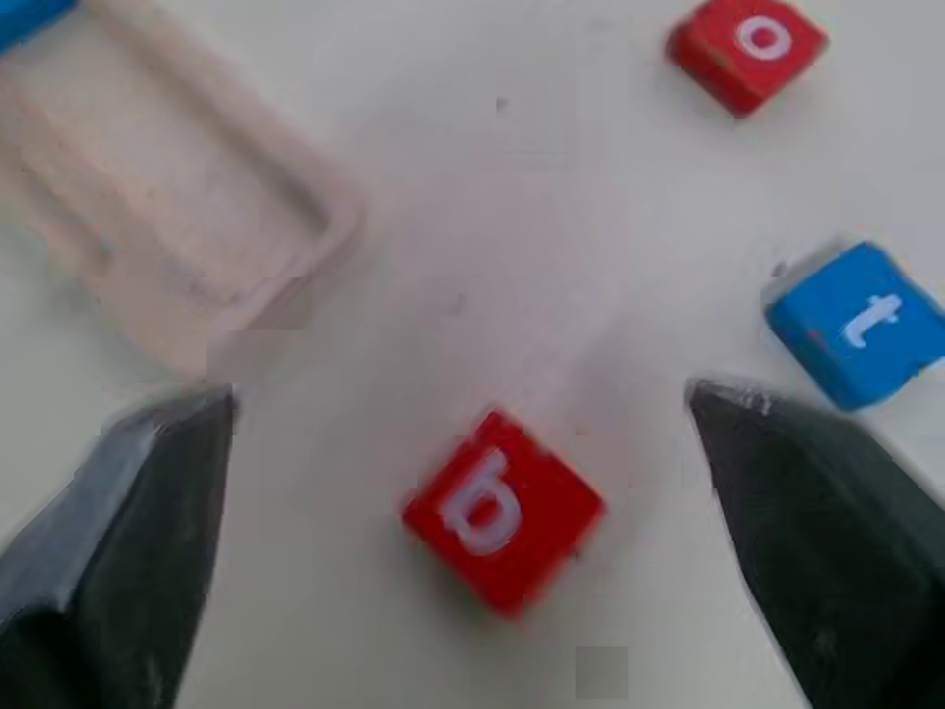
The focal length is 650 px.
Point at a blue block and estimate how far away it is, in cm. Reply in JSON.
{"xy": [858, 323], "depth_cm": 13.6}
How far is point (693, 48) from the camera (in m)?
0.159
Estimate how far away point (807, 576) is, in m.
0.072
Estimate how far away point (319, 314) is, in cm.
14.0
